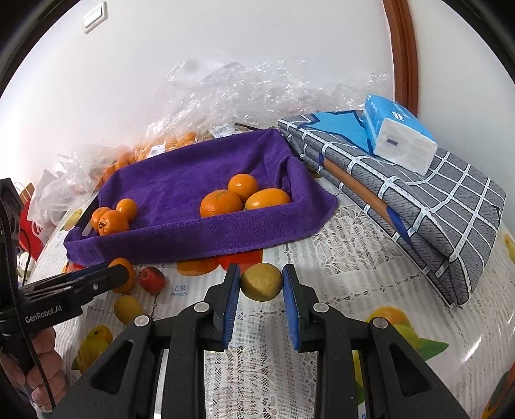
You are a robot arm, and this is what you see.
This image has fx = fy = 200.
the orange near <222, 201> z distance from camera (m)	0.18
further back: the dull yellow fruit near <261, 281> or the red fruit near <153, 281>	red fruit
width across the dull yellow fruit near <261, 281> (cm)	2
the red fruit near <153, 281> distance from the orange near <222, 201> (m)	0.10
